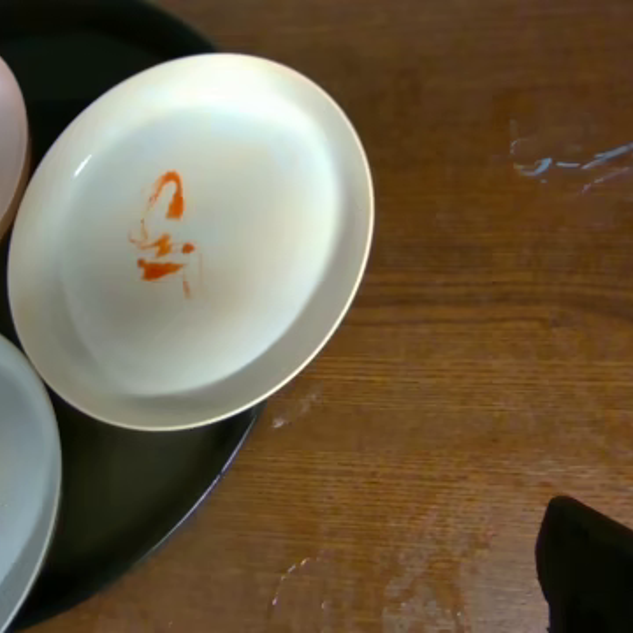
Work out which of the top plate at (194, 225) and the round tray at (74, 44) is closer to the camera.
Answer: The top plate, by the look of it.
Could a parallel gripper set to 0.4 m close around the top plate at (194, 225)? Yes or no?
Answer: Yes
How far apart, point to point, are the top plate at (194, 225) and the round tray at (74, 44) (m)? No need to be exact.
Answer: I'd say 0.16 m.
